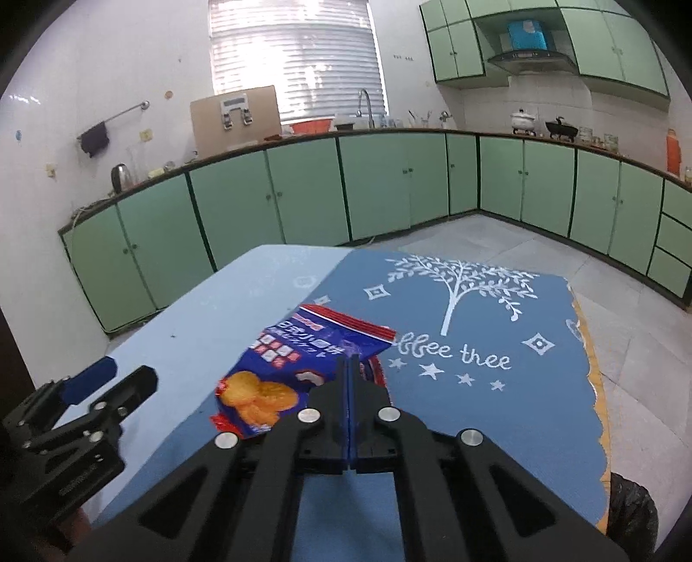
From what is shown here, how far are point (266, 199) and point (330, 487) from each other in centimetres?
148.1

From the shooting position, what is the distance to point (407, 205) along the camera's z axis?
1.82 metres

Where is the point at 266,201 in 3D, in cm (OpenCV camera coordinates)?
(-45.4, -52.6, 138.9)

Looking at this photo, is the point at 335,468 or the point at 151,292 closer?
the point at 335,468

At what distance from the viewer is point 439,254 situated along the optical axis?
1565 mm

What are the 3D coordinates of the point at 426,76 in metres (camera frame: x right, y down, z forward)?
(0.812, -2.231, 1.932)

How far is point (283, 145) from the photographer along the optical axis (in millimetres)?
1285

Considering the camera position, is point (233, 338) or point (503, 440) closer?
point (503, 440)

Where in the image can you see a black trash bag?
(632, 515)

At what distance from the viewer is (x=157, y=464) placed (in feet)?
0.46

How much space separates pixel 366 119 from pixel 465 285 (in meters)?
2.10

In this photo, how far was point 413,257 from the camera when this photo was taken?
37.6 cm

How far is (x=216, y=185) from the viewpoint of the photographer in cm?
121.5

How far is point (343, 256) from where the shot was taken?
409 mm

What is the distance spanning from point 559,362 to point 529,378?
0.04 meters

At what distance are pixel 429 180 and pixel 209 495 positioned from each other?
83.25 inches

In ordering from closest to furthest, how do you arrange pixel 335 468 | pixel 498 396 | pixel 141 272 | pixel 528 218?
pixel 335 468, pixel 498 396, pixel 141 272, pixel 528 218

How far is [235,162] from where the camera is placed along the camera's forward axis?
3.961ft
